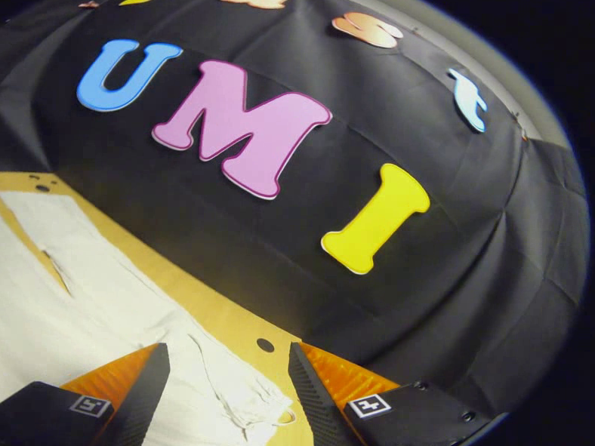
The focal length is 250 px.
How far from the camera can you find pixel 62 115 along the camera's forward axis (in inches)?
12.91

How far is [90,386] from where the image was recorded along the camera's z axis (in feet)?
0.150

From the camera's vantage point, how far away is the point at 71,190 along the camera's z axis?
391 mm

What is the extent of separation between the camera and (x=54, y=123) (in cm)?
32.3
